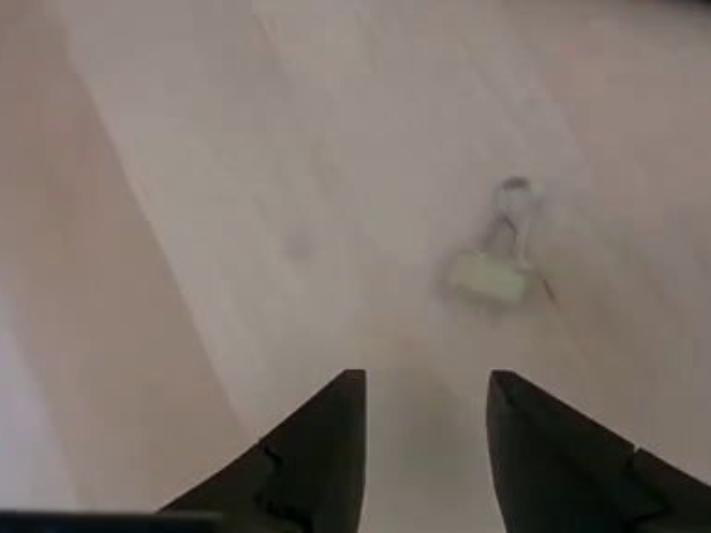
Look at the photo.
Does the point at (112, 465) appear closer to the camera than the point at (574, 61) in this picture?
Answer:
nope
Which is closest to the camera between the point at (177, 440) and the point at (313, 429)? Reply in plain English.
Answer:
Comparing the point at (177, 440) and the point at (313, 429), the smaller distance from the camera belongs to the point at (313, 429).
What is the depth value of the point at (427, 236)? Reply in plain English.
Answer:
The z-distance from the camera to the point at (427, 236) is 12.7 cm.
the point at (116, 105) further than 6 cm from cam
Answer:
yep
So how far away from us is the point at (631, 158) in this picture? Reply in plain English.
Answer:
The camera sees the point at (631, 158) at a depth of 11.6 cm.
